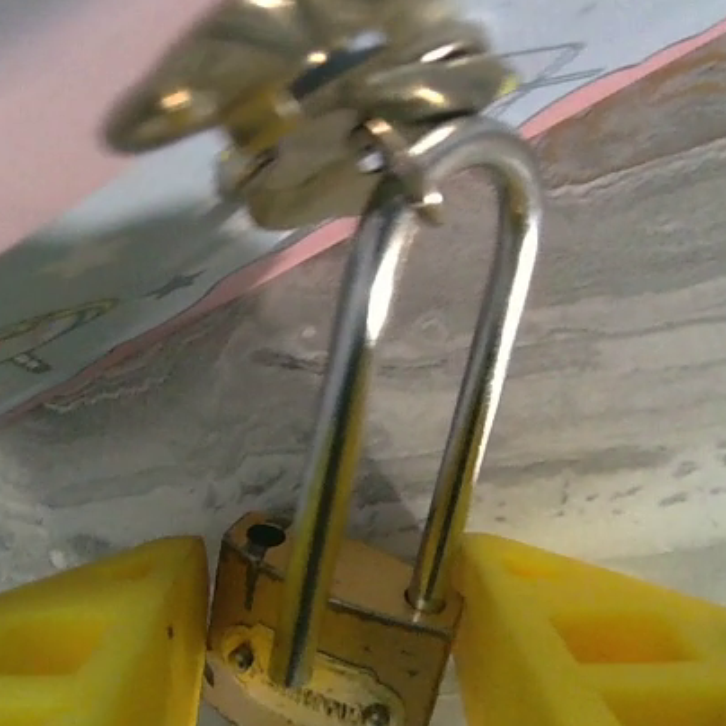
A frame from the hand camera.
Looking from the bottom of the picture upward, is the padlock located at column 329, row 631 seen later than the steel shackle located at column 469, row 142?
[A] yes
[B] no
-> B
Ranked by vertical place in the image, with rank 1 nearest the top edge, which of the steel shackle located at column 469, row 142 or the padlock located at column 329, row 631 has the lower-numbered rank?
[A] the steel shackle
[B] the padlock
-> A
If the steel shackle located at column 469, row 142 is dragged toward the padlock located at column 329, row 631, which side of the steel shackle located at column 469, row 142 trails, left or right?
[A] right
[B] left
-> A
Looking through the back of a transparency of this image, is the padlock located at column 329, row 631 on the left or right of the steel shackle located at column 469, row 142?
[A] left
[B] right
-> B
